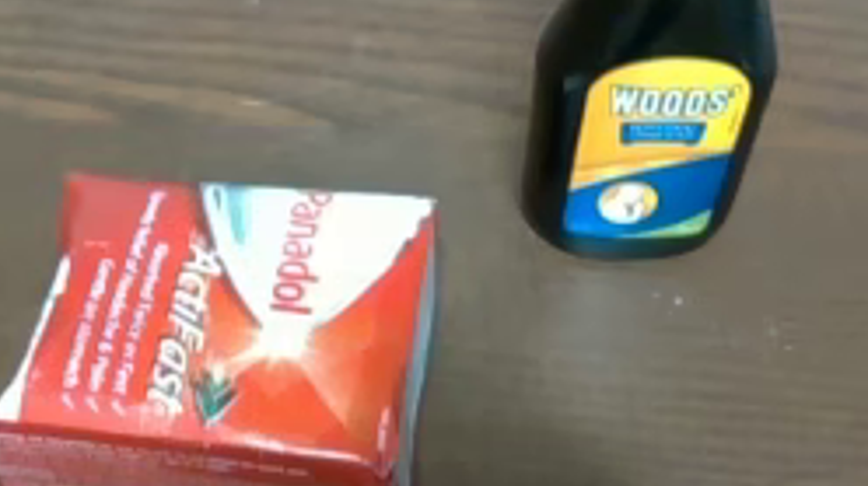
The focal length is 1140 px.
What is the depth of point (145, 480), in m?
0.227
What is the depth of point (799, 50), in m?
0.337
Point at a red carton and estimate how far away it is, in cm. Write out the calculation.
Location: (211, 396)
Edge pixels: (35, 331), (422, 372)
Size in pixels = √((422 − 35)² + (372 − 331)²) = 389 px
True size ≈ 7.8 cm
Distance = focal length × true size / size in pixels = 1140 × 7.8 / 389 = 22.9 cm
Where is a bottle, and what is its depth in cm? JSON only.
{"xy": [656, 61], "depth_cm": 23.5}
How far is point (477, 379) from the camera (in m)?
0.261
